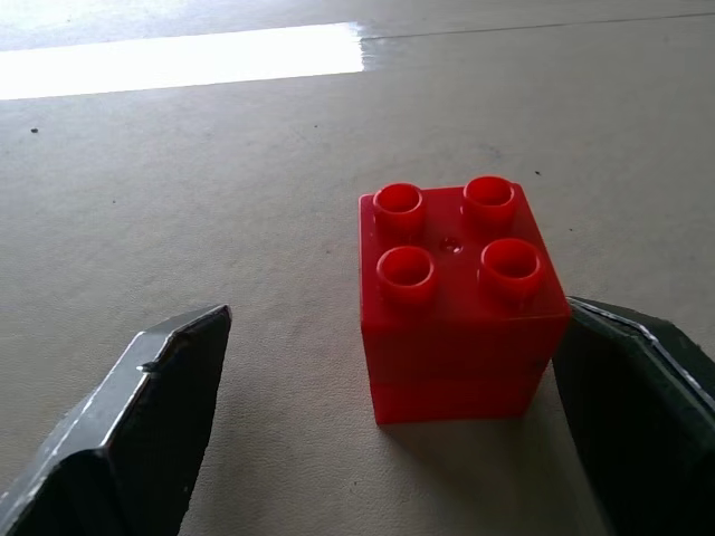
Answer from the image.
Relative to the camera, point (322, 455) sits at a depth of 0.091 m.
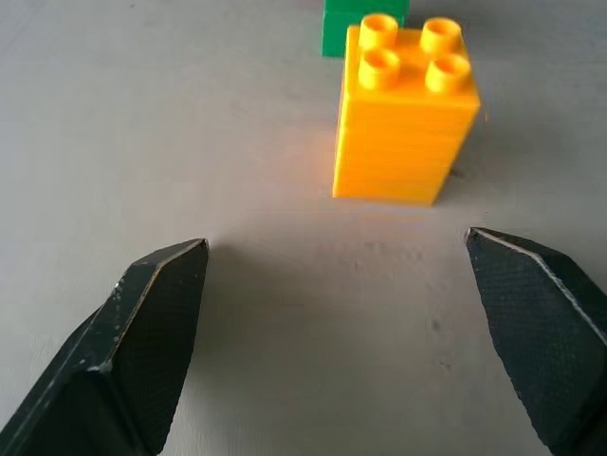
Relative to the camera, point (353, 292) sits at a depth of 0.099 m.
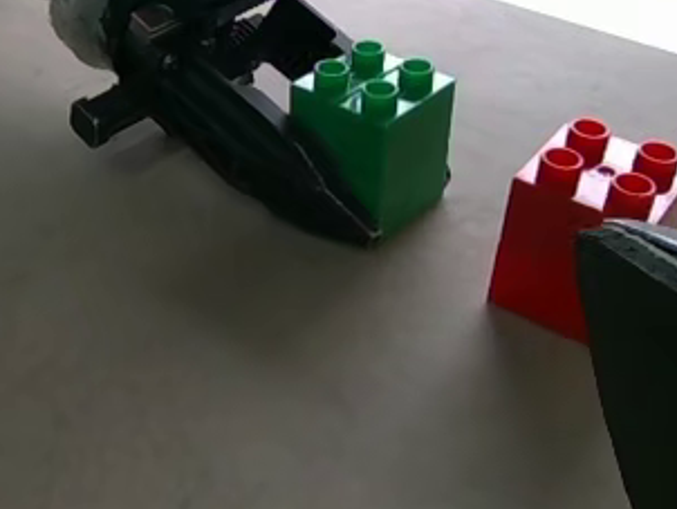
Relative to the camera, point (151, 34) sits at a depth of 0.238 m.
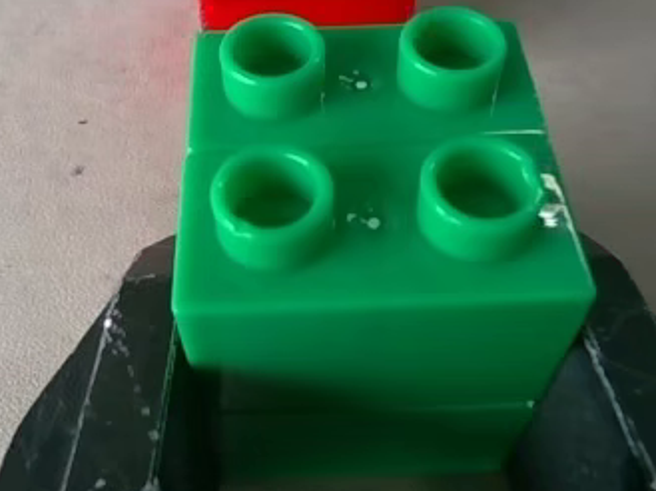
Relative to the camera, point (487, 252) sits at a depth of 0.065 m.
